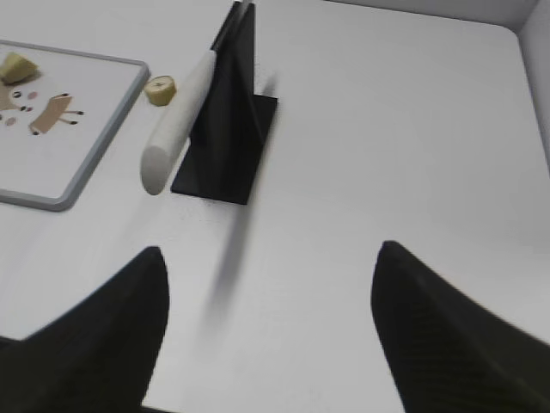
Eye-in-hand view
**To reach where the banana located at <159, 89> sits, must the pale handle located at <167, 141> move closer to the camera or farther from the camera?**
Farther.

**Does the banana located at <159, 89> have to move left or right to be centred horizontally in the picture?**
Right.

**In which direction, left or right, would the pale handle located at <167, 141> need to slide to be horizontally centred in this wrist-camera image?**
Right.

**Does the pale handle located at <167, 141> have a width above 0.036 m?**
No.

